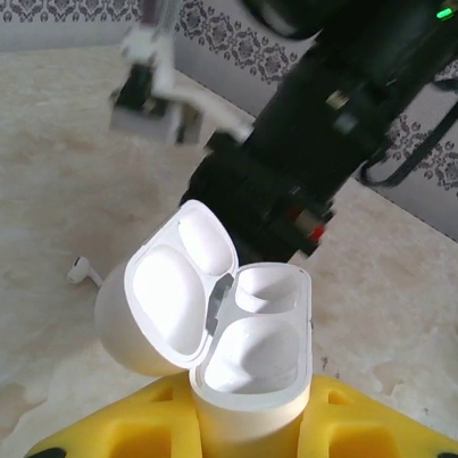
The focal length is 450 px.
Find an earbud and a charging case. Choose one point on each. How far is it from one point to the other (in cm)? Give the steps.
Earbud: at (81, 271), depth: about 36.1 cm
Charging case: at (180, 309), depth: about 8.5 cm
Gap in the image plane: about 12.2 cm
Depth gap = 36.1 - 8.5 = 27.6 cm
Distance = sqrt(gap in the image plane^2 + depth gap^2) = sqrt(12.2^2 + 27.6^2) = 30.2 cm
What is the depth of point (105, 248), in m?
0.400
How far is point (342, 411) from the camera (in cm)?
7.5
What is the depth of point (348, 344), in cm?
42.0
